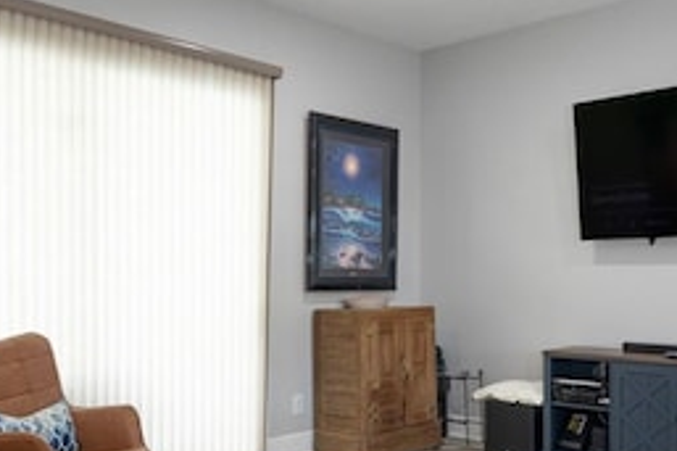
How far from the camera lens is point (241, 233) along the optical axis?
16.6 feet

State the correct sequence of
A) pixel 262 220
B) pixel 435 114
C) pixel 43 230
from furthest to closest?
1. pixel 435 114
2. pixel 262 220
3. pixel 43 230

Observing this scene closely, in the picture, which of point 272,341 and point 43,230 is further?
point 272,341

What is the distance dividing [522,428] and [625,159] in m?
1.80

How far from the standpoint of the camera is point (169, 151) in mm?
4747

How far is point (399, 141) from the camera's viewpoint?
612 centimetres

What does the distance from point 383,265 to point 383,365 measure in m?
0.95

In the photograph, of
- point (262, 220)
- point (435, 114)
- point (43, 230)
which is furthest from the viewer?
point (435, 114)

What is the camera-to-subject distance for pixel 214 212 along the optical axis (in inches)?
195

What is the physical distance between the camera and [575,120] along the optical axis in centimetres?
525

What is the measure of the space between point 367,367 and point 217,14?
92.3 inches

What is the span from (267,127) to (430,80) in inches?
64.8

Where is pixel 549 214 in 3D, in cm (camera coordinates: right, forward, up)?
(145, 550, 6)

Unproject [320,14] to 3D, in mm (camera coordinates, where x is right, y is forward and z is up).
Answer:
(-108, 5486, 1376)

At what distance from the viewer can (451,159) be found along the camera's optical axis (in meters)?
6.11

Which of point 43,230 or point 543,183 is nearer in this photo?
point 43,230

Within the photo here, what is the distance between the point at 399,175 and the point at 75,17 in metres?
2.64

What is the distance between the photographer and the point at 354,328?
5.15 meters

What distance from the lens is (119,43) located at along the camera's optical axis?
4564 millimetres

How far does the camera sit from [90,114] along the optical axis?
174 inches

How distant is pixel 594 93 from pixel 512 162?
0.75 m

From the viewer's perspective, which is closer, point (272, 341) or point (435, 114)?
point (272, 341)

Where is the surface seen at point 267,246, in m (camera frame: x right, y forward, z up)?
(-0.44, 5.21, -0.15)
